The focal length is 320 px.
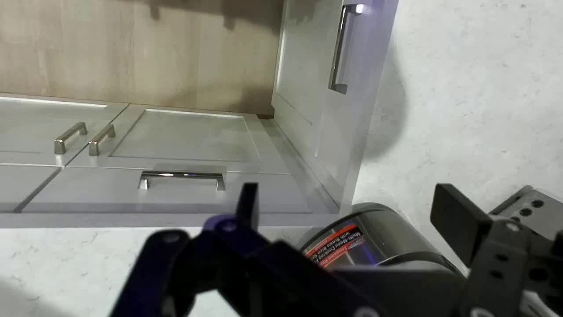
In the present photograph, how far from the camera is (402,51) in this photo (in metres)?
0.413

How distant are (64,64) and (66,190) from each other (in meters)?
0.870

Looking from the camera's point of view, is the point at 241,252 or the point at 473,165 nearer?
the point at 241,252

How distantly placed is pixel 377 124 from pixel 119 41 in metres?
1.083

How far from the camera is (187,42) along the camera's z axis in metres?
1.206

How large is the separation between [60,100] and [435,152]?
1.098 metres

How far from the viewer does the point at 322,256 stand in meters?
0.404

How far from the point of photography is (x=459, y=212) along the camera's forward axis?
0.135 metres

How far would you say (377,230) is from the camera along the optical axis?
0.403 m

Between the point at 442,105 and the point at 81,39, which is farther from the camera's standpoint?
the point at 81,39

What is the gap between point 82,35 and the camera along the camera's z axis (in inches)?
44.54

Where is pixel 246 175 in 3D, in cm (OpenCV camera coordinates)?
(-7.7, 3.4, 66.5)

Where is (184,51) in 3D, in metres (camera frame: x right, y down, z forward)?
(-0.374, -0.404, 1.215)

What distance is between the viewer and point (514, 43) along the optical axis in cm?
44.5

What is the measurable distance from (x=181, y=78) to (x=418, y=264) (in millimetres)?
1131

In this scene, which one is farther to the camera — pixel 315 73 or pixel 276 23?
pixel 276 23

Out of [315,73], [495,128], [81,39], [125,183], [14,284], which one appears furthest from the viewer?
[81,39]

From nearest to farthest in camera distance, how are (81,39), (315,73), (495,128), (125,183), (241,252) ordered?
(241,252) < (495,128) < (125,183) < (315,73) < (81,39)

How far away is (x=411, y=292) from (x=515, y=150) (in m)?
0.545

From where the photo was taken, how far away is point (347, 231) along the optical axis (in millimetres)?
414

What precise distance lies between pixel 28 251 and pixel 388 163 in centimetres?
48.5

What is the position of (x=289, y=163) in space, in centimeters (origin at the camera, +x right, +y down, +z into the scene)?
(1.4, 0.9, 78.0)

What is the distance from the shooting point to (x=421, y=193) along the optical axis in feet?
1.649
